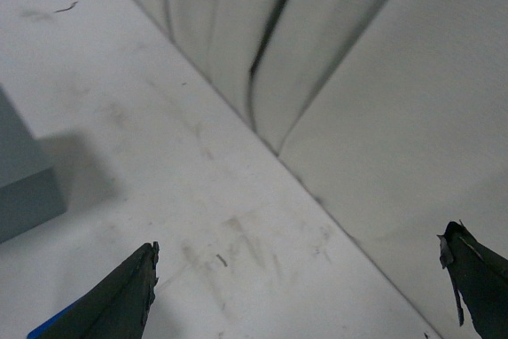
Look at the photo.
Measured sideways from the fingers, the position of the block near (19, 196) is 18.4 centimetres to the left.
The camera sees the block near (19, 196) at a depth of 25.7 centimetres.
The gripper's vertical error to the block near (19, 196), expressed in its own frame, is 7.8 centimetres down.
